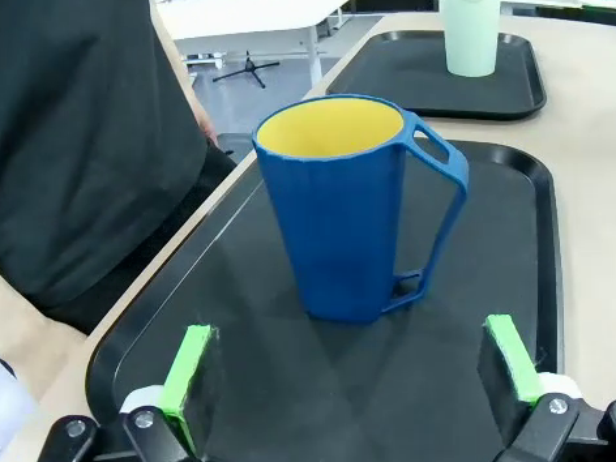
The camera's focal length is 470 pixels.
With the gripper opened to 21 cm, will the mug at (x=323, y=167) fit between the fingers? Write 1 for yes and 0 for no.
1
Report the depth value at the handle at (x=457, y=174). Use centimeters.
22.0
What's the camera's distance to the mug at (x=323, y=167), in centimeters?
20.6
